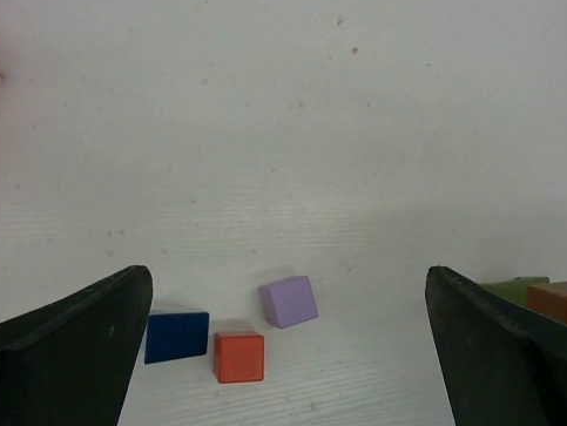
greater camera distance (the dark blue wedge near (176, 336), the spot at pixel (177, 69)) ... The spot at pixel (177, 69).
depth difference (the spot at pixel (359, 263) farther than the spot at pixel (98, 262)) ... 5.2cm.
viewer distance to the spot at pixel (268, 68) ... 36.1cm.
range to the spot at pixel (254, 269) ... 33.9cm.
